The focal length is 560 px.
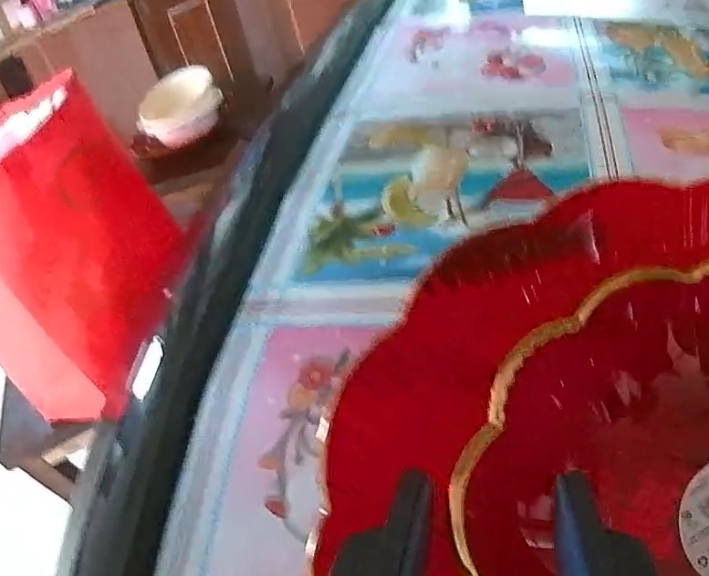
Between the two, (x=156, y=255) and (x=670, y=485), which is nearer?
(x=670, y=485)

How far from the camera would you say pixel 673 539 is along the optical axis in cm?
11.5

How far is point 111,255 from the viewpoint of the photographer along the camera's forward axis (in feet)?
1.76

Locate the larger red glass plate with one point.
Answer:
(403, 397)

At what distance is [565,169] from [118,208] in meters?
0.46

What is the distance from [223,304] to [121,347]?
386 millimetres

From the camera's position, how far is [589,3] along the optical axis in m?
0.38

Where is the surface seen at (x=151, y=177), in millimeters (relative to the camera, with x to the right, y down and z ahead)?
(-352, -190, 905)

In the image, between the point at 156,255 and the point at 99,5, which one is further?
the point at 99,5

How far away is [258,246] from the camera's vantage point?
0.812 feet

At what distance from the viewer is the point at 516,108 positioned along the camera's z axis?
0.28 m

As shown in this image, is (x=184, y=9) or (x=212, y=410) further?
(x=184, y=9)

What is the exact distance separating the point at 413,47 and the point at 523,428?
314mm

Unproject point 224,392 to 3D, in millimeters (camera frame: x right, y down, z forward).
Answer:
(-48, 36, 196)

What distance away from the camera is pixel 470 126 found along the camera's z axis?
0.28 metres

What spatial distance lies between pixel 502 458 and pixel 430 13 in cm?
39.3

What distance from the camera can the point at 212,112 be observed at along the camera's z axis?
92.6 centimetres

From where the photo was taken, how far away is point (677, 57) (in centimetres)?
29.5
